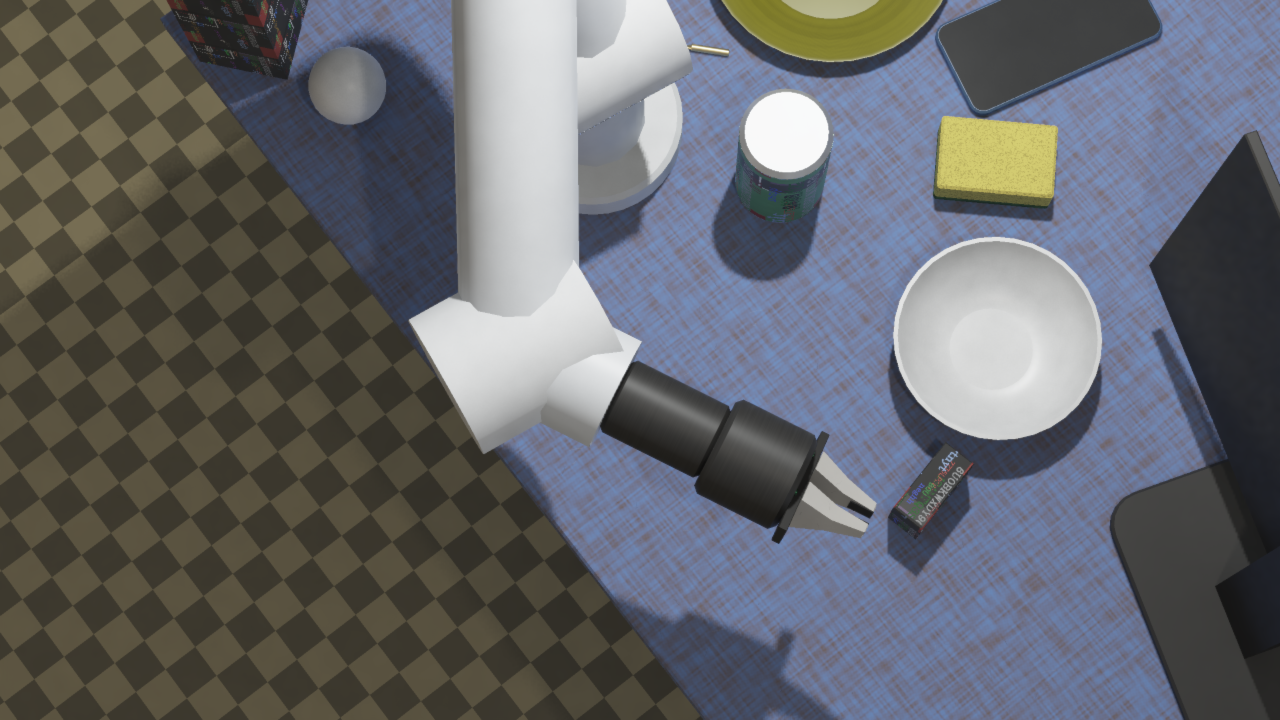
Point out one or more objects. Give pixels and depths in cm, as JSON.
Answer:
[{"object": "bowl", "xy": [997, 338], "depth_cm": 188.1}, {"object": "box", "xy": [930, 490], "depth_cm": 181.5}]

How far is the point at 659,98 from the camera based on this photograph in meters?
1.890

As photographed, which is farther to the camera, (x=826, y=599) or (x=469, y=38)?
(x=826, y=599)

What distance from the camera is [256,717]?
2758mm

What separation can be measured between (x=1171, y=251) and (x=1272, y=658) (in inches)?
12.06

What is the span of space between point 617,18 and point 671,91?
214 millimetres

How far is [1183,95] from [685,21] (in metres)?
0.376

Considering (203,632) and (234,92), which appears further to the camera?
(203,632)

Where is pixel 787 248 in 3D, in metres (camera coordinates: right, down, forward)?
(0.109, -0.082, 1.901)

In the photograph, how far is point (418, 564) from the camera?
2792 millimetres

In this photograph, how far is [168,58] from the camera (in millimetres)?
2918

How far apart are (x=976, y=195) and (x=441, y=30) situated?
0.420 m

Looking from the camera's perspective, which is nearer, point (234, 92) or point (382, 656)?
point (234, 92)

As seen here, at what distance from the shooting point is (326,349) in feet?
9.330

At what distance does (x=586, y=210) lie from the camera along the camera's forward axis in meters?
1.895

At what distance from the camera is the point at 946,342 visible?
188.0 centimetres

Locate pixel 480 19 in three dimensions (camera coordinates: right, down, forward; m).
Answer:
(-0.097, -0.208, 1.572)

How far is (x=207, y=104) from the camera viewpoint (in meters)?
2.906
